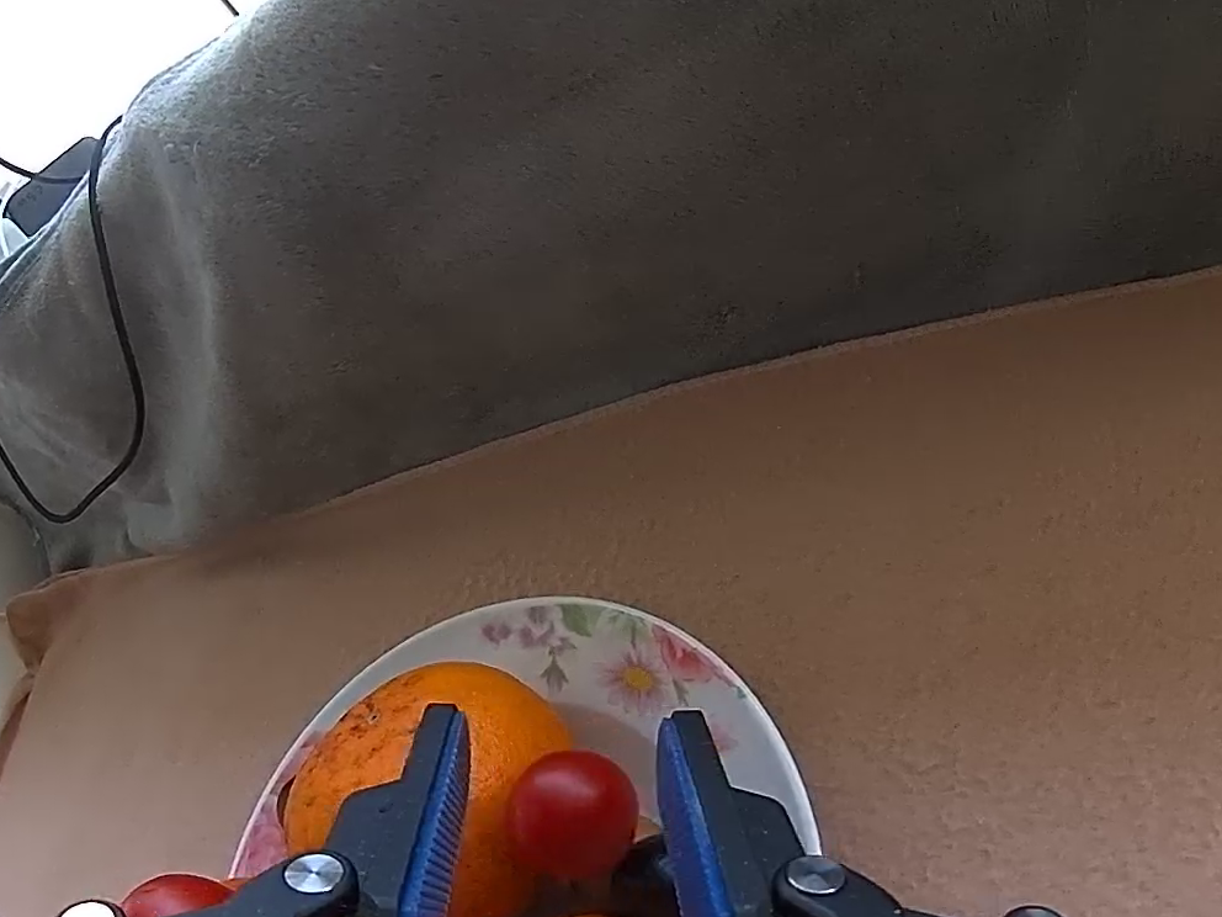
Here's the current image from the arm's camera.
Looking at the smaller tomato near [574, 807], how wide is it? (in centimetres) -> 2.3 cm
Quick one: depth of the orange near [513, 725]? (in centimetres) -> 16.1 cm
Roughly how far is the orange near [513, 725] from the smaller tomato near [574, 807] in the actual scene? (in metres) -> 0.044 m
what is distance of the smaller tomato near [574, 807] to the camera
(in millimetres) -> 119 mm
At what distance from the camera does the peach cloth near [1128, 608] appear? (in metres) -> 0.138 m
